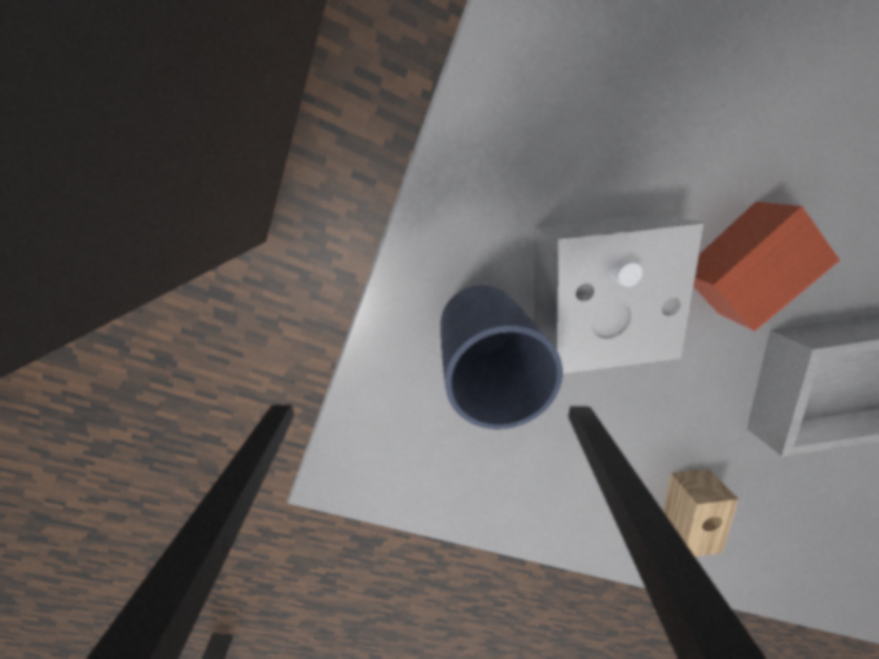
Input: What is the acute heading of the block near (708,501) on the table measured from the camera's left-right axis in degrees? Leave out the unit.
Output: 85
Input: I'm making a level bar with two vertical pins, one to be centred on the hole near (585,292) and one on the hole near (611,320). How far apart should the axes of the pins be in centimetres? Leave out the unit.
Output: 2.6
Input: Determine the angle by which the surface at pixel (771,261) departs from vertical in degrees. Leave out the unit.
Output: 90
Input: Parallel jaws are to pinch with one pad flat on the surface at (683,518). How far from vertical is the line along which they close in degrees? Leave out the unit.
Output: 90
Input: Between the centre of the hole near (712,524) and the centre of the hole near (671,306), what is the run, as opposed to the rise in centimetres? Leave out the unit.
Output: 22.5
